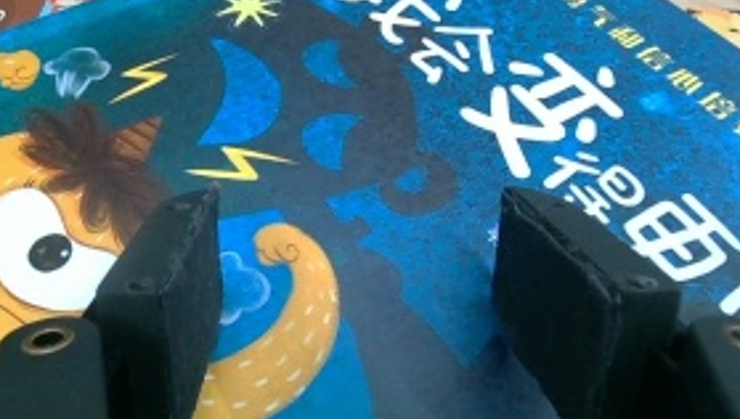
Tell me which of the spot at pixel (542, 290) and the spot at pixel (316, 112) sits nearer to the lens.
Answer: the spot at pixel (542, 290)
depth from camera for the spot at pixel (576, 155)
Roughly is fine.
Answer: 5 inches
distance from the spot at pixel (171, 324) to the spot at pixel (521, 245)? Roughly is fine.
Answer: 2 inches
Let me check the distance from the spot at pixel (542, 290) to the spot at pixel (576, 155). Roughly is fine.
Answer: 2 inches
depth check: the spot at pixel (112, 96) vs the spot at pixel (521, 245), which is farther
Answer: the spot at pixel (112, 96)
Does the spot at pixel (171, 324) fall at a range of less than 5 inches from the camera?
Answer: yes
